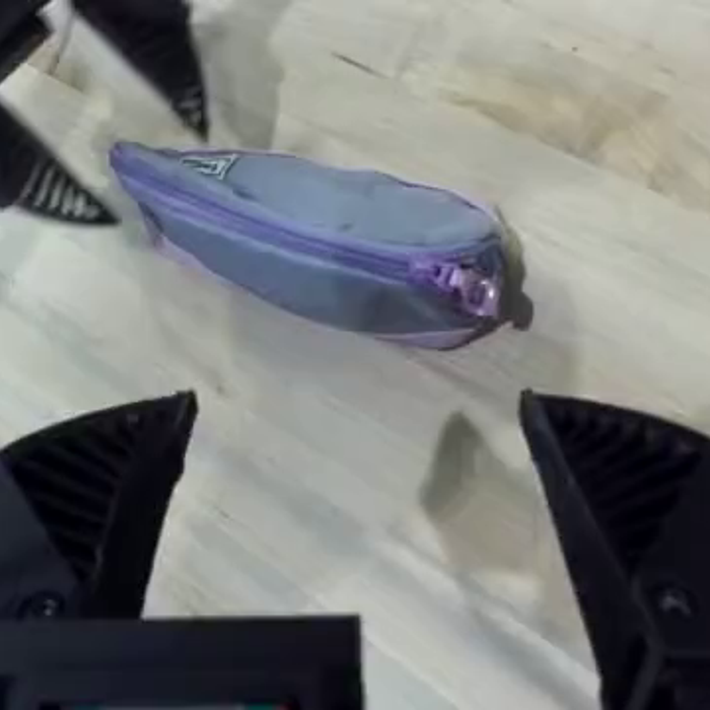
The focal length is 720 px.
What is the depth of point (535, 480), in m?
0.37
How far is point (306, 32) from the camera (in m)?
0.44
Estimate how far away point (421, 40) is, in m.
0.41
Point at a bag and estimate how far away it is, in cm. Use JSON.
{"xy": [326, 235], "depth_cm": 31.9}
